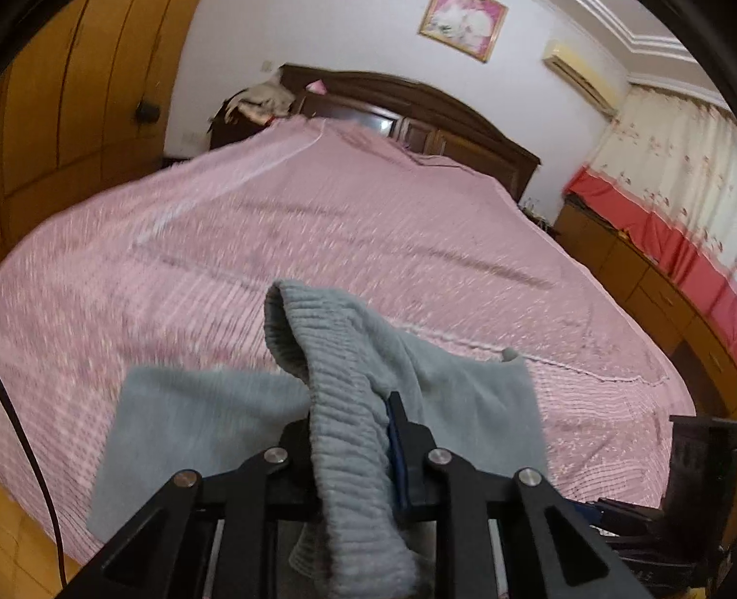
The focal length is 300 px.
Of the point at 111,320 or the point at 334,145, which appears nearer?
the point at 111,320

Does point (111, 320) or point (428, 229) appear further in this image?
point (428, 229)

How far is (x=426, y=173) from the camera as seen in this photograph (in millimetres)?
1519

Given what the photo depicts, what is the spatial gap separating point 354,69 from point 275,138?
112.4 cm

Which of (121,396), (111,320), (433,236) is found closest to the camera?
(121,396)

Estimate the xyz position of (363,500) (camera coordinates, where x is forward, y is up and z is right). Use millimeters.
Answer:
(63, -50, -1)

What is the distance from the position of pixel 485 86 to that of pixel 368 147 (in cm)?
122.0

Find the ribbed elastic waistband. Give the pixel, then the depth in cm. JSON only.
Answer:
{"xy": [351, 427], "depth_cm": 8.1}

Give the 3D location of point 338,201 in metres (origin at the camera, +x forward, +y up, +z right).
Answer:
(0.573, 0.196, -0.057)

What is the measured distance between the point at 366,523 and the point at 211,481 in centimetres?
4.2

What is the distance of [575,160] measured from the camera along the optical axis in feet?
6.68

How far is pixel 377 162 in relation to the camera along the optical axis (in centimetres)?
126.0

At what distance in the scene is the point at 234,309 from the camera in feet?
0.80

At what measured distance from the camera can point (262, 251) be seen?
1.085 feet

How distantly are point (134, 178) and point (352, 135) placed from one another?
163.9 cm

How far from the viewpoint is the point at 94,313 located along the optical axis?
0.19 m

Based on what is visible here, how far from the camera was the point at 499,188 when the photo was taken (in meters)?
1.84

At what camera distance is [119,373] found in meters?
0.17
